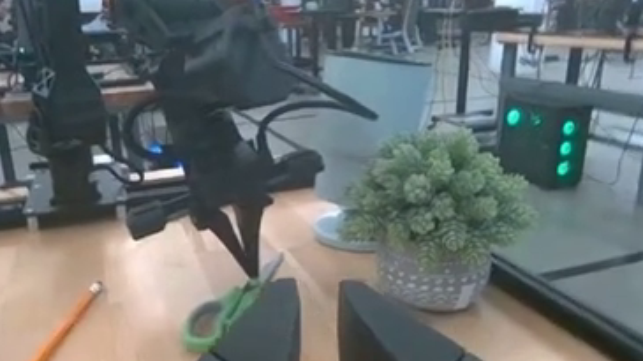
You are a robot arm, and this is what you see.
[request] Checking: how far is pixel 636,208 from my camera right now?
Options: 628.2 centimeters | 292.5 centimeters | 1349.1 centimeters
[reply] 292.5 centimeters
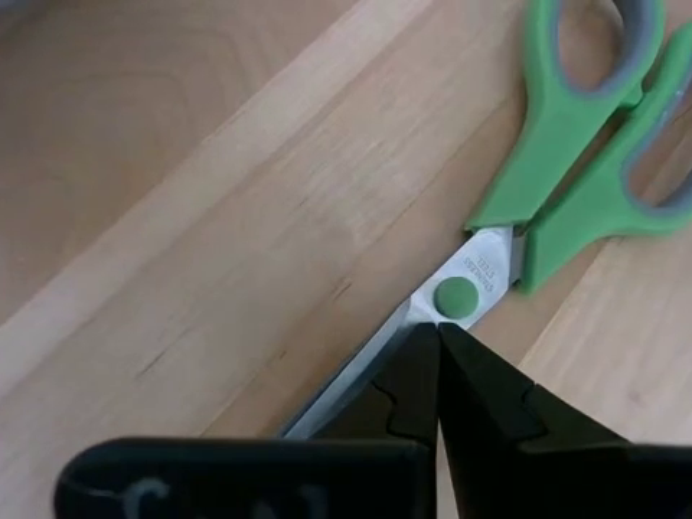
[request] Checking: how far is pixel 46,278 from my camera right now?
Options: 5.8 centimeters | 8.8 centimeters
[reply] 8.8 centimeters
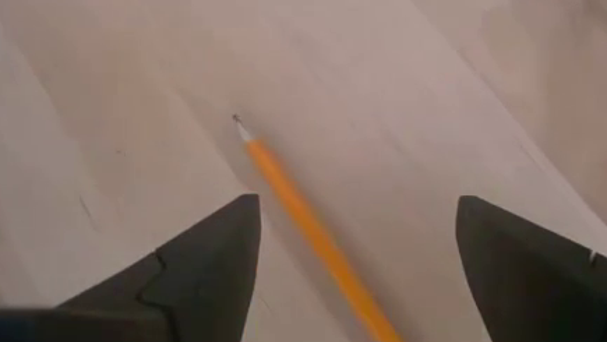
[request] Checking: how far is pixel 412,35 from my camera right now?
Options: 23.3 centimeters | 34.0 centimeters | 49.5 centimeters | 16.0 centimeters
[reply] 16.0 centimeters
